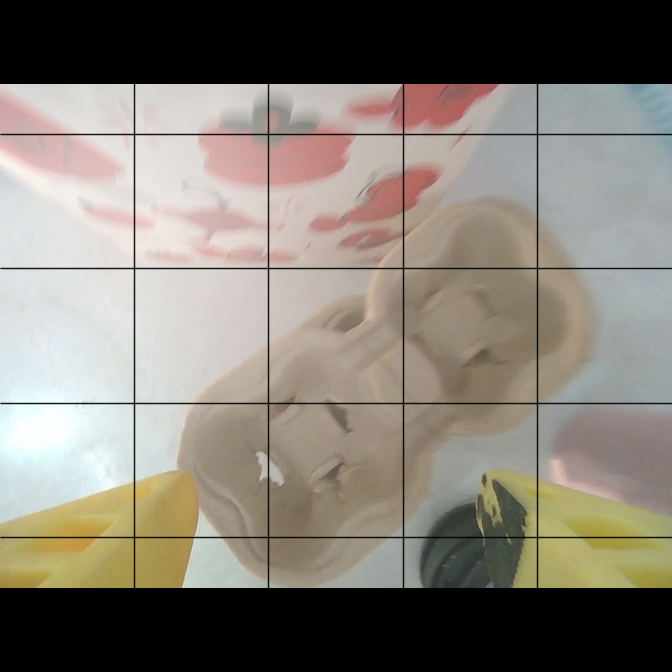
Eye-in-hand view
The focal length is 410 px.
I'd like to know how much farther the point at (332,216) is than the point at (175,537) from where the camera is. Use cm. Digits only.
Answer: 13.2
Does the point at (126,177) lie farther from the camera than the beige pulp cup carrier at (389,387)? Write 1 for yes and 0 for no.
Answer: 0
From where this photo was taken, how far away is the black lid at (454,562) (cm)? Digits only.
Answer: 26.8
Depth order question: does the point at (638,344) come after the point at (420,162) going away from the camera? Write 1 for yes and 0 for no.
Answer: 1
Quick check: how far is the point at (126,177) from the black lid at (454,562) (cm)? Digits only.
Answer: 28.6
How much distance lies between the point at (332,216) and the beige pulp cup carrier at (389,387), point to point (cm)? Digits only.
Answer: 9.3
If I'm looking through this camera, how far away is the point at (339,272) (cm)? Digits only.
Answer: 33.8
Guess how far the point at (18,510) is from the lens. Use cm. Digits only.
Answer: 29.7
